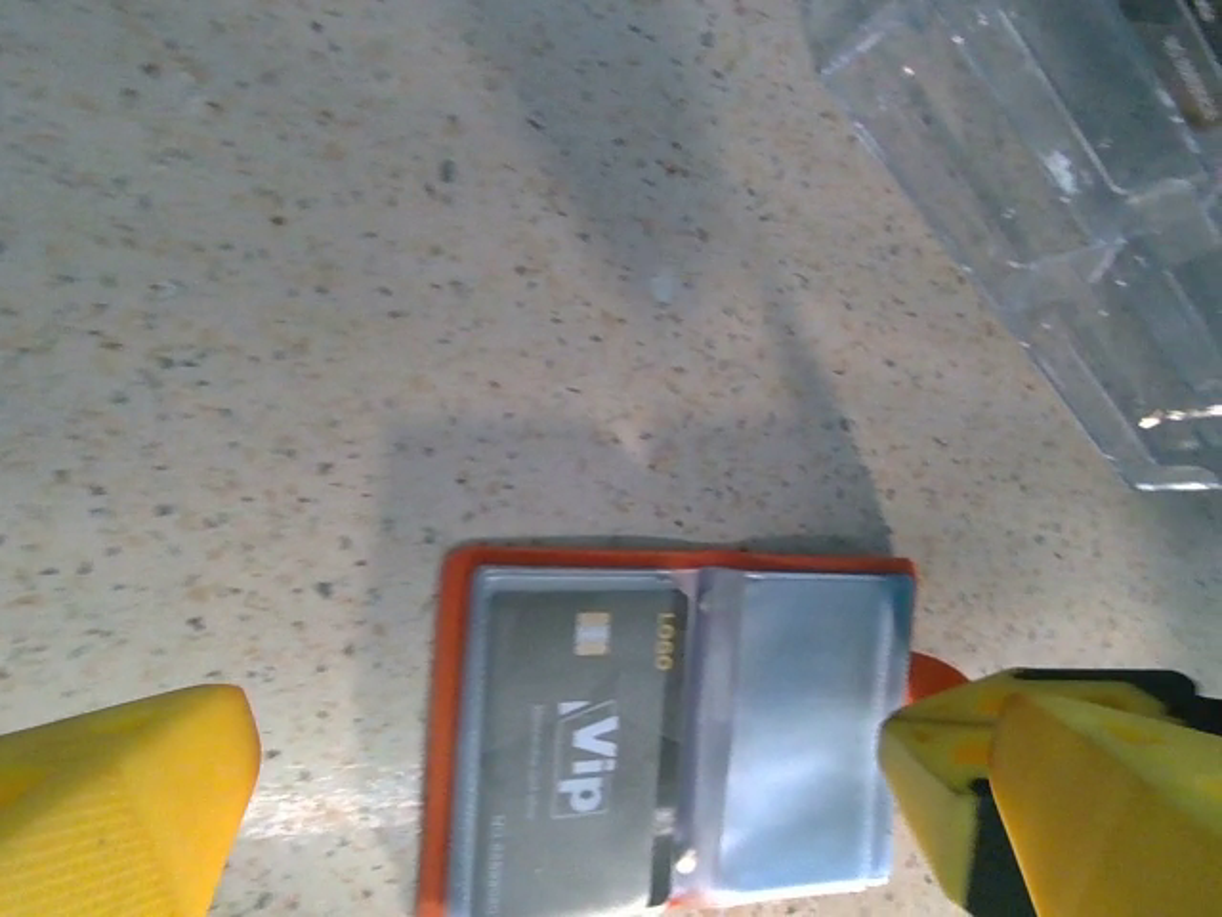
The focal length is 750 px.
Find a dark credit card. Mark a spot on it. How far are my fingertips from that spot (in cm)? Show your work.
Where the fingertips would meet: pixel (621, 730), depth ≈ 9.3 cm
Dark credit card: pixel (579, 740), depth ≈ 19.2 cm
Forward = object depth − fingertip depth = 19.2 − 9.3 = 9.9 cm
Right of the fingertips ≈ -0.9 cm
Down from the fingertips ≈ 3.9 cm
Distance = √(forward² + right² + down²) = √(9.9² + (-0.9)² + 3.9²) = 10.7 cm
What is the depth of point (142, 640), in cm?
16.2
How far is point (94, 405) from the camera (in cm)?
15.7
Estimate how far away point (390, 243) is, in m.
0.178
